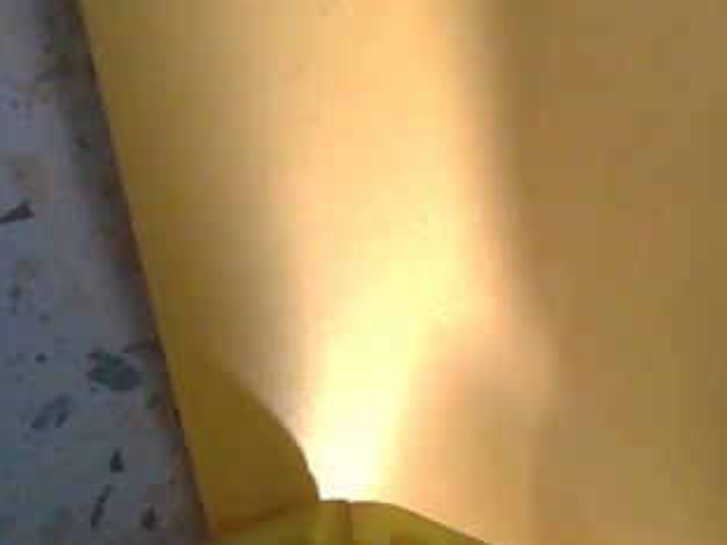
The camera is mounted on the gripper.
Input: how far away is point (x=227, y=380) from the camera in this shot
Output: Somewhere near 8.4 cm.
Input: Are the camera and point (x=613, y=120) separated by more than 4.4 cm?
Output: Yes
Input: What's the depth to point (x=606, y=237)?
Output: Looks like 11.2 cm.
Input: If I'm looking through this camera, how far away is point (x=113, y=337)?
Output: Approximately 7.7 cm.
Input: Along the viewing direction, how far away is point (x=326, y=120)?
Output: 8.5 cm, roughly.
Input: How far is point (x=197, y=403) from me, looking through this camera?
Output: I'd say 8.3 cm.
